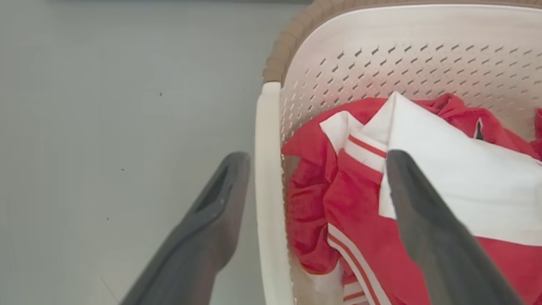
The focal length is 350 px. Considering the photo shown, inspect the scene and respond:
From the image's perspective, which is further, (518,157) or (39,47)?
(39,47)

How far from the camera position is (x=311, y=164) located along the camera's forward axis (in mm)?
253

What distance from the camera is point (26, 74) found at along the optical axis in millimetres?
310

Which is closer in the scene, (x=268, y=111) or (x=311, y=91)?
(x=268, y=111)

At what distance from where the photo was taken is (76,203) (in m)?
0.29

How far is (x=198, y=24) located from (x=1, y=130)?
17.7 cm

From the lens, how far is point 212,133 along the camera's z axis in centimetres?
30.7

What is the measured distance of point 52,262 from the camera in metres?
0.28

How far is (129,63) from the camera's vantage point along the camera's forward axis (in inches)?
12.44

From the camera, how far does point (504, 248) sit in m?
0.20

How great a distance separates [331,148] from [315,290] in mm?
103

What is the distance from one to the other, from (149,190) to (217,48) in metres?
0.14

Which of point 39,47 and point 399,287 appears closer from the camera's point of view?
point 399,287

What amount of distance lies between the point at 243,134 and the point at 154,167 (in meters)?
0.07

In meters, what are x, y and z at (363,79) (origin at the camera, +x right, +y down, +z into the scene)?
(0.070, -0.056, 0.257)

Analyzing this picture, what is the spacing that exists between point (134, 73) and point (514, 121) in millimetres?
362

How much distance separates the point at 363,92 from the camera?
0.882 feet

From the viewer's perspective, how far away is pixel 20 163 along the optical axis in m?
0.29

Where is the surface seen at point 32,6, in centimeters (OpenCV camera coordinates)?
(-20.4, -12.6, 32.0)

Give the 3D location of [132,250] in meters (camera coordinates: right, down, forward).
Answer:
(-0.104, 0.073, 0.285)

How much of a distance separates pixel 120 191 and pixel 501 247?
27.6 cm
